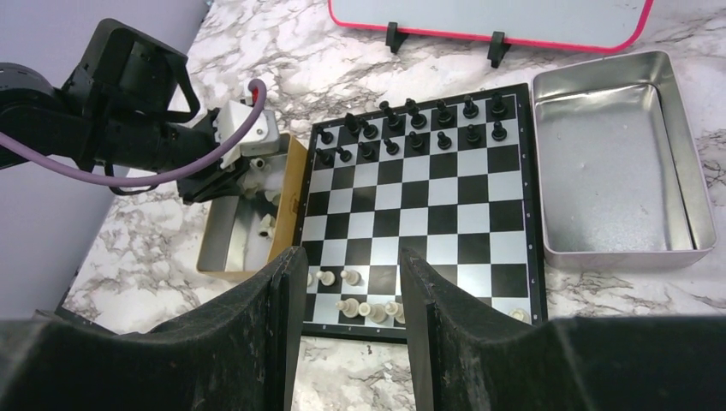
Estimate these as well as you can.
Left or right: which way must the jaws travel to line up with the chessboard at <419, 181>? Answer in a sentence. The chessboard at <419, 181> lies to the gripper's right.
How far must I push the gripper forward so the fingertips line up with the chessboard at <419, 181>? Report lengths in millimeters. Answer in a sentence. The axial distance from the jaws to the chessboard at <419, 181> is 208 millimeters.
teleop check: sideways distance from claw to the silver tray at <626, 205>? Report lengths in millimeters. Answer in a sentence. The left/right displacement of the silver tray at <626, 205> relative to the tool tip is 243 millimeters right.
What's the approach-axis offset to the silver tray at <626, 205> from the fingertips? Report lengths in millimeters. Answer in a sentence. Looking down the gripper's axis, the fingertips are behind the silver tray at <626, 205> by 135 millimeters.
